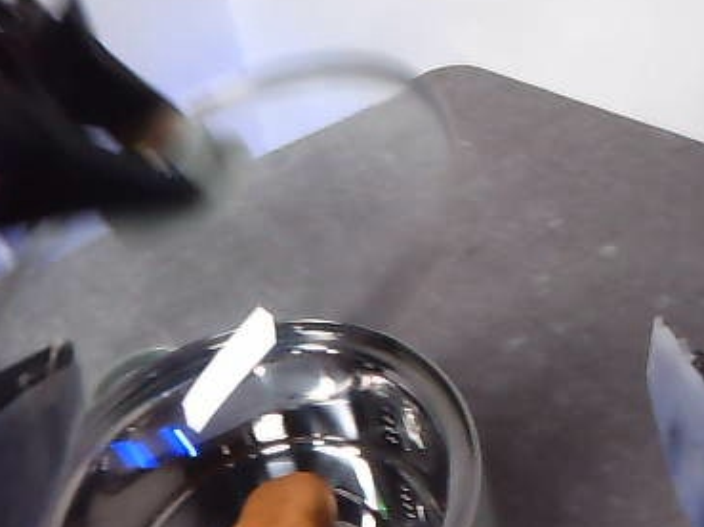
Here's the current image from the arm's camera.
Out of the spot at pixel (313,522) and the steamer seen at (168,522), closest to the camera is the spot at pixel (313,522).
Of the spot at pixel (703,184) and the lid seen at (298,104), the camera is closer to the spot at pixel (703,184).
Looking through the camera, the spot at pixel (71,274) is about 869 mm away.
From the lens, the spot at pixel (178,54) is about 1489 mm away.
